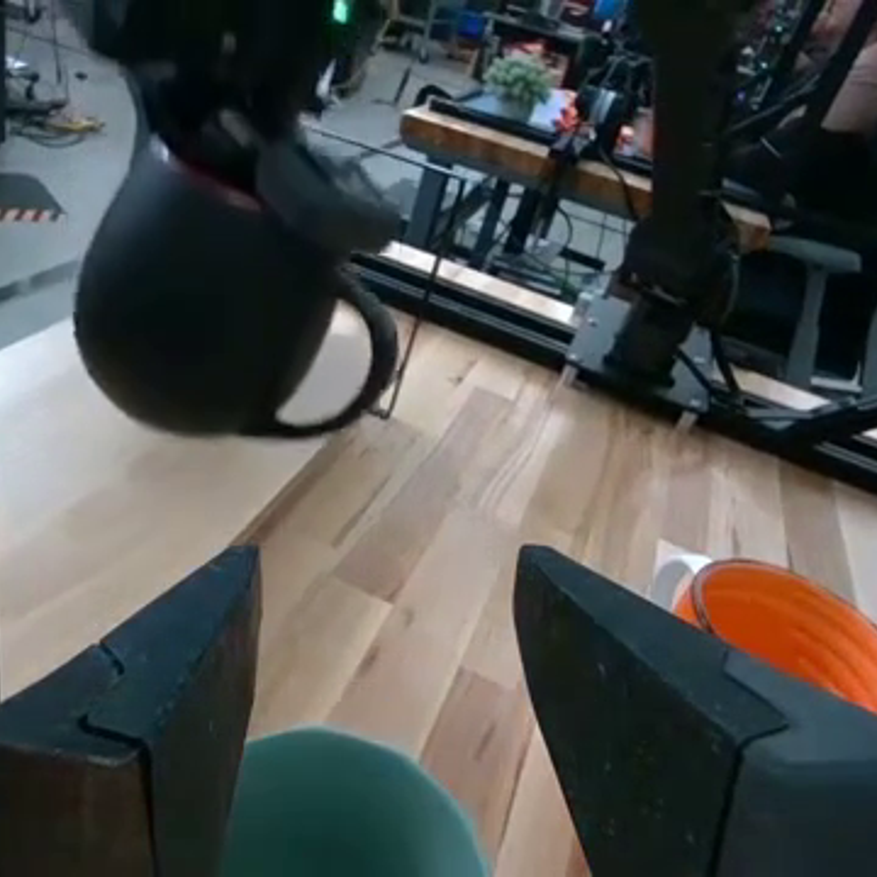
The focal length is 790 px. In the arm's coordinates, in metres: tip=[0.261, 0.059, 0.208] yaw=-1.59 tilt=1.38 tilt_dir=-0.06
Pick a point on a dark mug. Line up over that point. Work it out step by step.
Dark mug: at (213, 303)
Going straight down, the gripper lands: below the image
Error right in the image ≈ -0.045 m
Error up in the image ≈ 0.189 m
Image right, in the arm's axes = (cos(yaw), sin(yaw)) = (cos(-1.59), sin(-1.59)) = (-0.019, -1.000)
Image up, in the arm's axes = (-sin(yaw), cos(yaw)) = (1.000, -0.019)
Move = error right × image right + error up × image up = -0.045 × (-0.019, -1.000) + 0.189 × (1.000, -0.019) = (0.190, 0.041) m
New position = tip + move = (0.261, 0.059) + (0.190, 0.041) = (0.451, 0.100) m
Length of the move = √(0.190² + 0.041²) = 0.194 m
Lined up already (within 0.02 m)? 0.194 ≥ 0.02, so no
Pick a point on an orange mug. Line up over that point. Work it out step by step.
Orange mug: at (797, 639)
Going straight down, the gripper lands: below the image
Error right in the image ≈ 0.228 m
Error up in the image ≈ 0.165 m
Image right, in the arm's axes = (cos(yaw), sin(yaw)) = (cos(-1.59), sin(-1.59)) = (-0.019, -1.000)
Image up, in the arm's axes = (-sin(yaw), cos(yaw)) = (1.000, -0.019)
Move = error right × image right + error up × image up = 0.228 × (-0.019, -1.000) + 0.165 × (1.000, -0.019) = (0.161, -0.231) m
New position = tip + move = (0.261, 0.059) + (0.161, -0.231) = (0.422, -0.172) m
Length of the move = √(0.161² + (-0.231)²) = 0.282 m
Lined up already (within 0.02 m)? 0.282 ≥ 0.02, so no
